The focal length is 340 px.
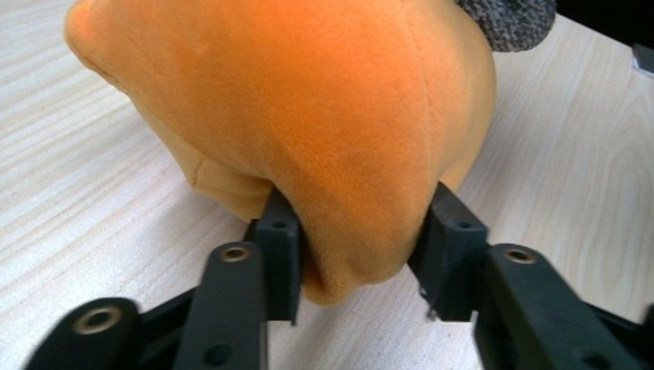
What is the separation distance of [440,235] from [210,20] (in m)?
0.068

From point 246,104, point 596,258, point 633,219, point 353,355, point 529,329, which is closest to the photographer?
point 529,329

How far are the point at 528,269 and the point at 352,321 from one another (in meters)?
0.081

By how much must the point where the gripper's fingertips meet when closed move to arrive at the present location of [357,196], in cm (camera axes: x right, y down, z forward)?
(-0.3, -0.5, -3.7)

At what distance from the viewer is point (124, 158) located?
0.508ft

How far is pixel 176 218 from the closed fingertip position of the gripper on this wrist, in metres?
0.080

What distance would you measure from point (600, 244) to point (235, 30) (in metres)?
0.205

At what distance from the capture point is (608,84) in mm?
273

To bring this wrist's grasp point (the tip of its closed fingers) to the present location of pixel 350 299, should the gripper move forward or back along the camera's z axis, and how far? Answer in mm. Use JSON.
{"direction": "forward", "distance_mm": 23}

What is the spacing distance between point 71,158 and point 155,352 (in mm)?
130

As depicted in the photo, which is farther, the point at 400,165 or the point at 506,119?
the point at 506,119

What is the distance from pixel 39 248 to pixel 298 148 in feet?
0.394

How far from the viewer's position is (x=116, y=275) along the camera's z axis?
126mm

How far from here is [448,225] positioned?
0.246 ft

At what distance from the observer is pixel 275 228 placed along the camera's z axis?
0.074m

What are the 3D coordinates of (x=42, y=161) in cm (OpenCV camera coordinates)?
(-12.6, -1.1, 14.7)

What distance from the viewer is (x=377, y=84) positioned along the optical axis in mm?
69

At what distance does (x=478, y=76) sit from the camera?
94mm

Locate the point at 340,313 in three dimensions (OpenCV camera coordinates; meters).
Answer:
(0.005, 0.051, 0.132)

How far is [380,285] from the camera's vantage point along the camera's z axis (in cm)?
14.2

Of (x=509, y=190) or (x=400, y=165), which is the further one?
(x=509, y=190)

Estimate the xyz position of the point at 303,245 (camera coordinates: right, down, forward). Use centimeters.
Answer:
(-0.6, 1.5, 8.4)

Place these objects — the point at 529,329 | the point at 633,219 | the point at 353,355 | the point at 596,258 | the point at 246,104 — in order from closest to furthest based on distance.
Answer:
the point at 529,329
the point at 246,104
the point at 353,355
the point at 596,258
the point at 633,219

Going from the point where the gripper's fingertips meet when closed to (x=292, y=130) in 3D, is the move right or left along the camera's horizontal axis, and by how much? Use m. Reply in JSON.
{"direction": "left", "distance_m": 0.017}

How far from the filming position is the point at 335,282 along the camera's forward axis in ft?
0.288

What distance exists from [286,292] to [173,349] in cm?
2.5

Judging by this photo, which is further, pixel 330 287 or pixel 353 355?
pixel 353 355
